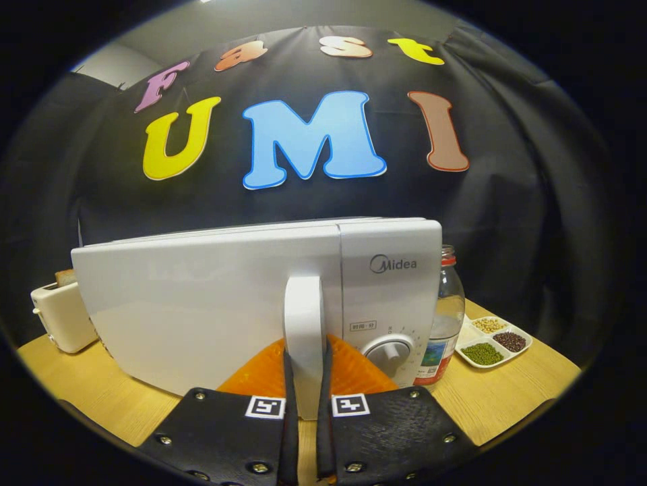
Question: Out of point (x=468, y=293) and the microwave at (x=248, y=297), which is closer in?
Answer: microwave at (x=248, y=297)

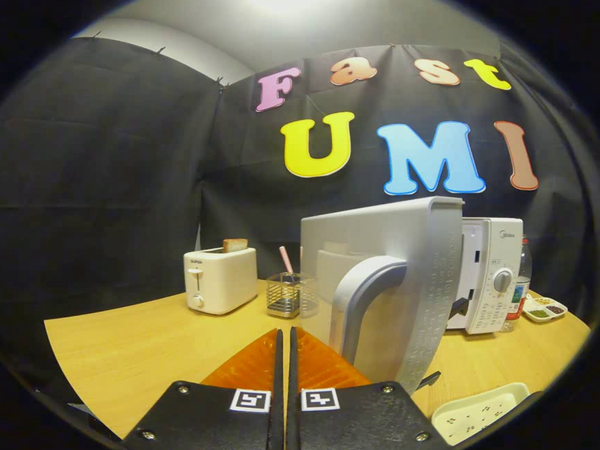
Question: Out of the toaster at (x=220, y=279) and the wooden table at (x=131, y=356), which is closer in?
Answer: wooden table

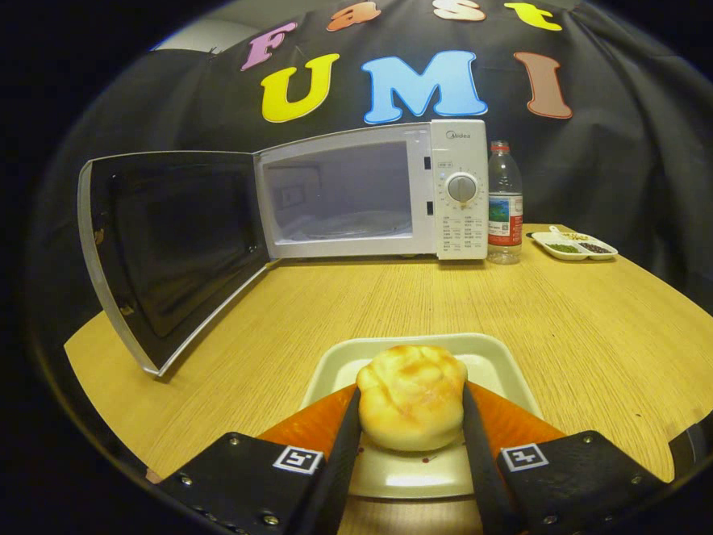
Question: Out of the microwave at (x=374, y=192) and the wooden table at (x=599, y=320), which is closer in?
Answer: wooden table

